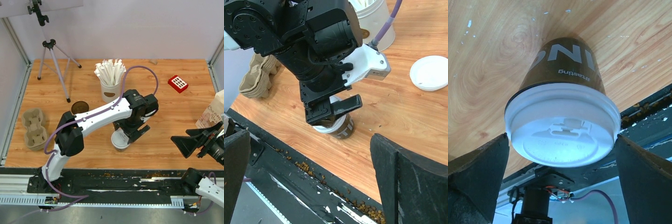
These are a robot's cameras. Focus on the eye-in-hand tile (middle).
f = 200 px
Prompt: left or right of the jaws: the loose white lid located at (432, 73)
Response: right

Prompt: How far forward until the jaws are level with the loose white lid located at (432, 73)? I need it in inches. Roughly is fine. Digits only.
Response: 11

